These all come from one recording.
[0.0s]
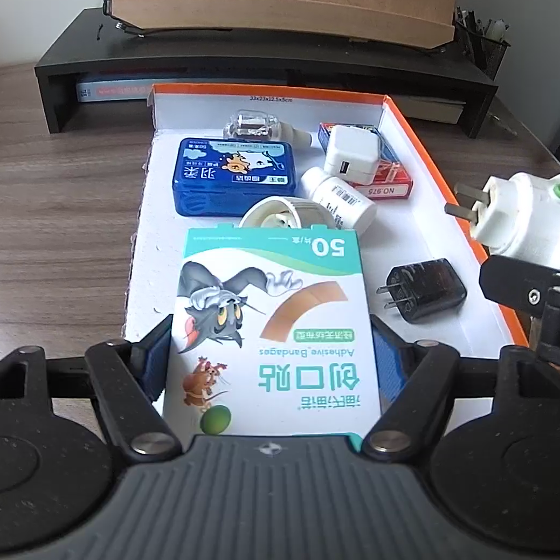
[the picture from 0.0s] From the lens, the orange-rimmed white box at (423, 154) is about 31.2 cm away.
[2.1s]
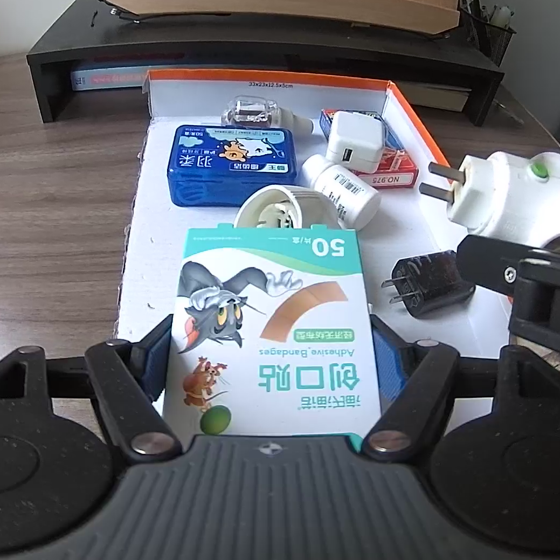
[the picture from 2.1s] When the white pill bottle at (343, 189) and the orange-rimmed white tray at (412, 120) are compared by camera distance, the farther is the orange-rimmed white tray.
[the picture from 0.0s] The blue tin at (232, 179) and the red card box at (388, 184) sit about 13.2 cm from each other.
